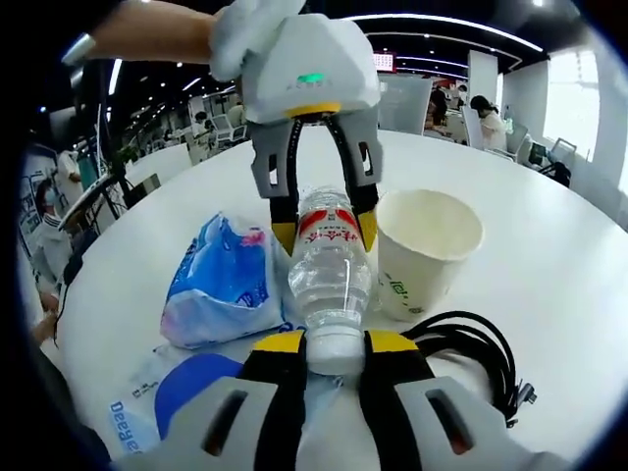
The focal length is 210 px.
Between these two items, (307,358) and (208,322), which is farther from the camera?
(208,322)

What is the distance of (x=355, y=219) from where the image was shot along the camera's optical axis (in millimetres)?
166

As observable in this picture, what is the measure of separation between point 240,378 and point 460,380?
140 millimetres

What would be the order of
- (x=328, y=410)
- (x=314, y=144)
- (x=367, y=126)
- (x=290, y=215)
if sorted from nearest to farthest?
(x=328, y=410)
(x=367, y=126)
(x=290, y=215)
(x=314, y=144)

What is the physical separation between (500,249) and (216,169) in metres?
0.64

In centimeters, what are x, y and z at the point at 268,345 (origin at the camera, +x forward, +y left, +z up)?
(8.4, 2.8, -4.9)

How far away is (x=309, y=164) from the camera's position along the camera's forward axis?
1.341ft

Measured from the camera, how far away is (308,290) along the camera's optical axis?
113 millimetres

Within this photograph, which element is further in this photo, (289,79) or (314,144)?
(314,144)

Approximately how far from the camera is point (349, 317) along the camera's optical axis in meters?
0.10

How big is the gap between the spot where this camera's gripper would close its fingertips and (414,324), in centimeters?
5.8

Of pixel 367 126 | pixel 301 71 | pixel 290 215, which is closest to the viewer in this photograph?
pixel 301 71

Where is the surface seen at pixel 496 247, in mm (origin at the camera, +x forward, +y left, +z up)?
(186, -197, -9)

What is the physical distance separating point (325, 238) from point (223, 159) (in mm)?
609

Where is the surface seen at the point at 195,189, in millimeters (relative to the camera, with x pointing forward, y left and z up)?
(400, 311, 117)

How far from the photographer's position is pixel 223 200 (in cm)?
32.9

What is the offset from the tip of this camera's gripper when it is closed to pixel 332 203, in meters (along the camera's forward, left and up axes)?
(0.035, 0.009, 0.084)

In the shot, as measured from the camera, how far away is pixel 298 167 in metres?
0.40

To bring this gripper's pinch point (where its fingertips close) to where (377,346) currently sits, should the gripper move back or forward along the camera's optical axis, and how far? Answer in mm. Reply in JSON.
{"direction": "back", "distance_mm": 43}

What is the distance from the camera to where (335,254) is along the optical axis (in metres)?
0.12

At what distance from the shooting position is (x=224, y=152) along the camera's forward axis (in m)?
0.65

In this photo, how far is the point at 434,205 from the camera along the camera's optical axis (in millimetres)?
135

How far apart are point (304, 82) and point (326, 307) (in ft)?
0.36

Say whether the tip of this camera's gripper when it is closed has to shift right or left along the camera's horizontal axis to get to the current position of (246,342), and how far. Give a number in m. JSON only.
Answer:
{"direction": "left", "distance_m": 0.076}

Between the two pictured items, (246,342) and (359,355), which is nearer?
(359,355)

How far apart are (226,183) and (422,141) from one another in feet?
1.75

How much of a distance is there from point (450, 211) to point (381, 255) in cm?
6.1
